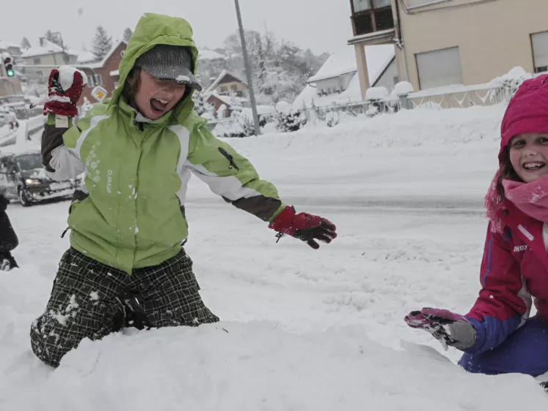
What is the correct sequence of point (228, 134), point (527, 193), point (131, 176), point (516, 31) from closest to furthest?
1. point (527, 193)
2. point (131, 176)
3. point (516, 31)
4. point (228, 134)

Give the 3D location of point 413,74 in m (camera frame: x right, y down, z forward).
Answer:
(5.20, -4.87, 20.91)

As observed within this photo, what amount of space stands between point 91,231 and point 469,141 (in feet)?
36.1

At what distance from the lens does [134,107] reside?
10.2 ft

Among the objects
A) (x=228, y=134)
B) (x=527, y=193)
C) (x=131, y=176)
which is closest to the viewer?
(x=527, y=193)

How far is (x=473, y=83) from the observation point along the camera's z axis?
774 inches

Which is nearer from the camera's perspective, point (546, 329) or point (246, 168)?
point (546, 329)

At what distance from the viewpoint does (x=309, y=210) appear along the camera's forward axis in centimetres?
910

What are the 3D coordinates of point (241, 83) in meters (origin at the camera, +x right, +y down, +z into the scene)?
(-3.74, -14.33, 66.84)

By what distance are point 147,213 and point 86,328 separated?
68 cm

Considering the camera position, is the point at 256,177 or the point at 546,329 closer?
the point at 546,329

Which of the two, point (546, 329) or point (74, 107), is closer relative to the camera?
point (546, 329)

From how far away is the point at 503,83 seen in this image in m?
14.6

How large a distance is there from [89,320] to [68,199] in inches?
485

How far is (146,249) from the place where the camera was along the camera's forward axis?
10.3ft

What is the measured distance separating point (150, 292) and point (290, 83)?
168ft

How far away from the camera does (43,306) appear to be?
4.31 metres

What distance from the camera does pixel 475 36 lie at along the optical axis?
756 inches

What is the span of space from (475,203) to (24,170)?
38.6 feet

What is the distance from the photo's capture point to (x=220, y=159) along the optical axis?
315cm

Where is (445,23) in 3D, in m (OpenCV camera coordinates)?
(6.02, -6.39, 19.60)

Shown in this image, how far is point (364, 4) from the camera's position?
71.8ft

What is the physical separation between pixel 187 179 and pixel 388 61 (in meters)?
37.6
